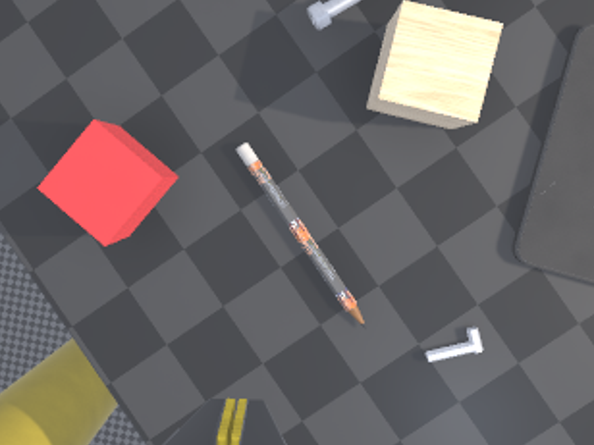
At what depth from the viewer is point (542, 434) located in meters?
0.402

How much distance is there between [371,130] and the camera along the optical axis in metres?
0.384

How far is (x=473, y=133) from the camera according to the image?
0.385m

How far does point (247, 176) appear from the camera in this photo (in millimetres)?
386

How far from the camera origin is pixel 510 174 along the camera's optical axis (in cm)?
38.8

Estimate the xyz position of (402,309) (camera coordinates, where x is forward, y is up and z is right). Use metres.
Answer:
(0.394, -0.054, 0.066)

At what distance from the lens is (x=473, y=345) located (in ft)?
1.281

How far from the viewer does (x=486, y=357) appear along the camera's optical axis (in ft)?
1.305

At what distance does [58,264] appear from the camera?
0.390m

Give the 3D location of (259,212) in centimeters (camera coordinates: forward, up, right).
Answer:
(38.8, 0.7, -2.5)
